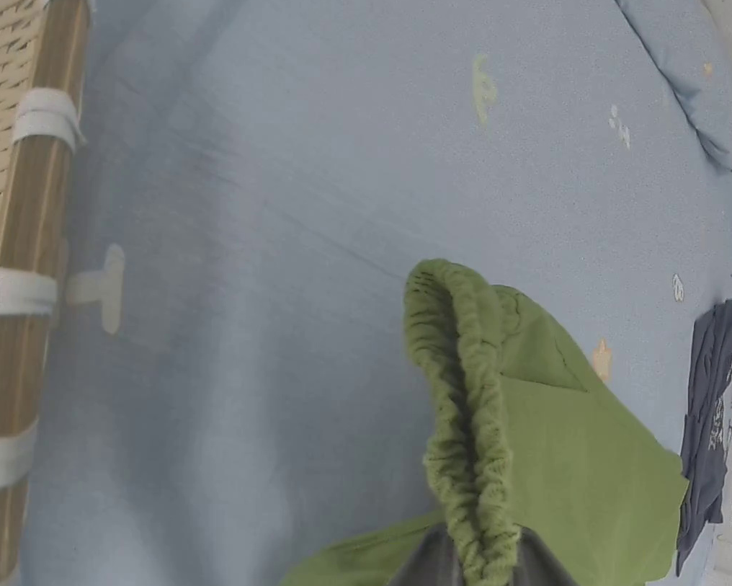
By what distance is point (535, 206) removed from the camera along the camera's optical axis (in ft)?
0.740

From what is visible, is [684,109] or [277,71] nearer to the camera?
[277,71]

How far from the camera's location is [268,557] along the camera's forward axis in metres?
0.134

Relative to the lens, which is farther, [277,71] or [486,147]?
[486,147]

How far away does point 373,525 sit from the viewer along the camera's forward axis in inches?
6.18

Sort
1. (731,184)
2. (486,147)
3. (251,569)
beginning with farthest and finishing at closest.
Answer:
(731,184)
(486,147)
(251,569)

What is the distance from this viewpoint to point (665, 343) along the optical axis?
0.334 metres

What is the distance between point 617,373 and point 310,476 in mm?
271

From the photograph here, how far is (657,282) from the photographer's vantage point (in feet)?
1.067

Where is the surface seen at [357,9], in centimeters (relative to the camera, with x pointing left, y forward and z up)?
(1.3, 17.0, 14.3)

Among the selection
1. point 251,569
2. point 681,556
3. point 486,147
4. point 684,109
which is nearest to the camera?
point 251,569

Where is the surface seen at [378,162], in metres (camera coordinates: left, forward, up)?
(-0.004, 0.173, 0.060)

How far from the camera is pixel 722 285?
0.499 metres

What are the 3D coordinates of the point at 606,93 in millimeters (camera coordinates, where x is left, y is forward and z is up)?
(-220, 293, 206)

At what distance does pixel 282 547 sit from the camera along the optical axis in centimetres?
13.8

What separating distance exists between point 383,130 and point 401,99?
22 mm

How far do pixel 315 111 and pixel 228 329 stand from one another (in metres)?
0.096

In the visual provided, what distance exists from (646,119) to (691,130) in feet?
0.846

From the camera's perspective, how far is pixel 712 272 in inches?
18.39

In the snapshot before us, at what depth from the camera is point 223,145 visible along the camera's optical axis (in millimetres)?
142

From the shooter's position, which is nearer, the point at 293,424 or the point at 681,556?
the point at 293,424

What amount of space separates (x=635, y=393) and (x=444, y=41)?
339 millimetres

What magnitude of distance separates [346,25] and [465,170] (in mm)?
97
